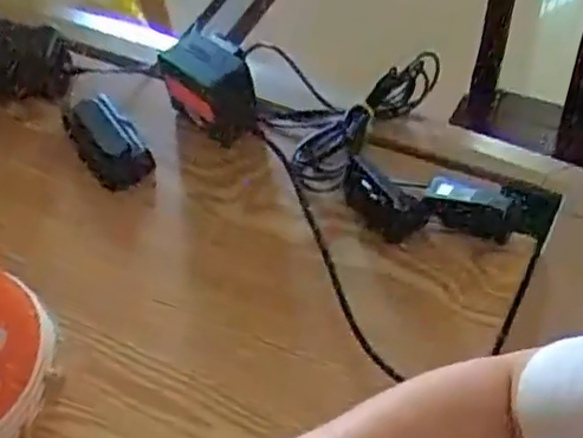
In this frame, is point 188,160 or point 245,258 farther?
point 188,160

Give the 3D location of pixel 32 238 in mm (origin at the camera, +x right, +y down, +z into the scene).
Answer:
(-220, 17, 674)

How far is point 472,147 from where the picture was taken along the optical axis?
2.252 feet

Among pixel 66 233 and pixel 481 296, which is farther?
pixel 66 233

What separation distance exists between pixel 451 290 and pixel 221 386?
0.183 metres

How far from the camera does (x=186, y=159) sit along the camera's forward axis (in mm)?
704

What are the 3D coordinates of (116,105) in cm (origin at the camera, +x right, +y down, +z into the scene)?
(-16.4, -10.6, 73.8)

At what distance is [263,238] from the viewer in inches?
24.98

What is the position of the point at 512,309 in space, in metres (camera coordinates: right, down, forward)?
(0.167, 0.068, 0.581)

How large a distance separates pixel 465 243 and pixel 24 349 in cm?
33.3

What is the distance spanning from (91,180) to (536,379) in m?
0.442

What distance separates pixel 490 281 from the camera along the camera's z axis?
1.908ft

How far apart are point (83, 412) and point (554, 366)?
33.1 centimetres

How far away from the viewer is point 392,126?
703mm

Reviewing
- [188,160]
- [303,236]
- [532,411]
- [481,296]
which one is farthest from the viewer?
[188,160]

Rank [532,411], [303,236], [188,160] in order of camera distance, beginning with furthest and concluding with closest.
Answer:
[188,160] > [303,236] > [532,411]

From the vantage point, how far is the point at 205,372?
1.866ft

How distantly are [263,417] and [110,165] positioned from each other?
0.916 ft

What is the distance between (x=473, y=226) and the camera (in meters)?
0.604

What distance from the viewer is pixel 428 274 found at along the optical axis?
0.596m

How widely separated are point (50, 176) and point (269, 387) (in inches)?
11.86

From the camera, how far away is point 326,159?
2.161ft

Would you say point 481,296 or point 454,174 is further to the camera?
point 454,174
